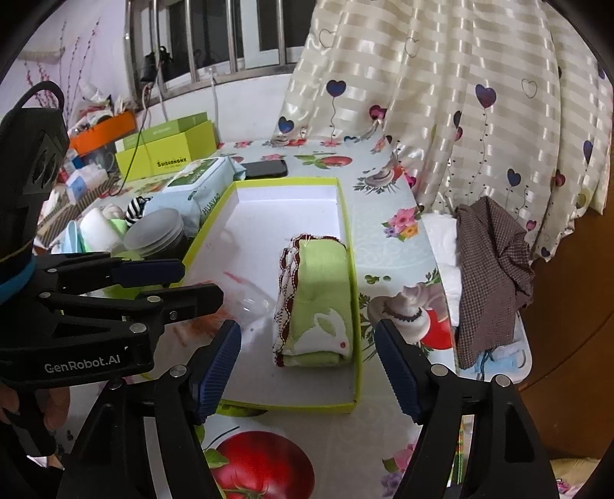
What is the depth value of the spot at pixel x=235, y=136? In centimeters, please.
60.1 cm
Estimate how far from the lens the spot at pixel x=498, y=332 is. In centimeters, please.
37.1 cm
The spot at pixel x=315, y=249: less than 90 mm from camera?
no
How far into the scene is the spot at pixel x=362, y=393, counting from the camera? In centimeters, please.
14.6 cm
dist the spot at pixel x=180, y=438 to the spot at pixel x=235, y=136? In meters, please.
0.715 m
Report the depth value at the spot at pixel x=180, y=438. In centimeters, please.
4.3 cm
